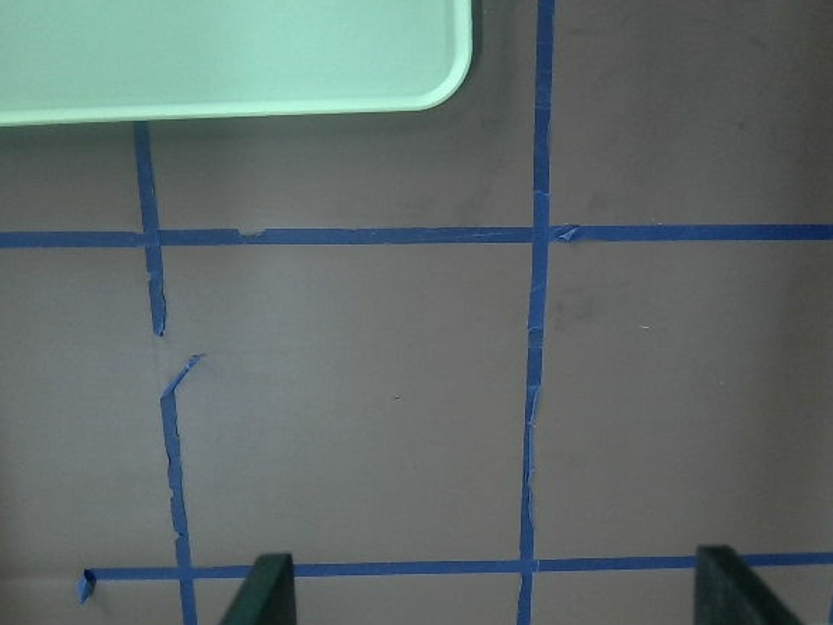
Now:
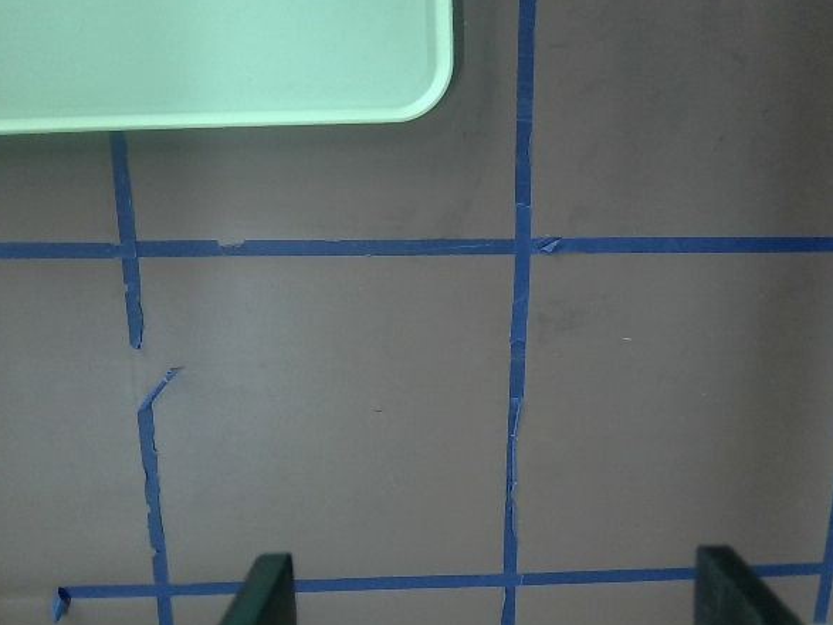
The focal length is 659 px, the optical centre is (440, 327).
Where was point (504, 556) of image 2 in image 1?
[521, 542]
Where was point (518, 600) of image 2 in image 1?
[535, 586]
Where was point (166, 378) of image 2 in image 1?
[188, 365]
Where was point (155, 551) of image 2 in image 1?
[178, 535]
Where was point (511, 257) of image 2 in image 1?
[529, 246]
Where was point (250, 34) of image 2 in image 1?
[270, 24]
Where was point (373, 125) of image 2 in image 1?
[392, 114]
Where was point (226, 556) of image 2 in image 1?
[247, 540]
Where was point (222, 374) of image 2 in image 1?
[243, 361]
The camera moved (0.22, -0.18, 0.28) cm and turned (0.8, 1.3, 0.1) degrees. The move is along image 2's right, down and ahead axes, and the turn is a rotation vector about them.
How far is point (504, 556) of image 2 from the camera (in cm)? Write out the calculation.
Match in image 1: (521, 542)
Lens distortion: small
With the camera's turn undone = (521, 542) rotated by (-0.8, -1.3, -0.1) degrees = (507, 552)
Parallax in y = 552 − 556 = -4 px, too small to triangulate
Depth by eye ≈ 46.6 cm
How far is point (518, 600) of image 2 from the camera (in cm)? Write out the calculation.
Match in image 1: (535, 586)
Lens distortion: small
With the camera's turn undone = (535, 586) rotated by (-0.8, -1.3, -0.1) degrees = (521, 596)
Parallax in y = 596 − 600 = -4 px, too small to triangulate
Depth by eye ≈ 47.5 cm
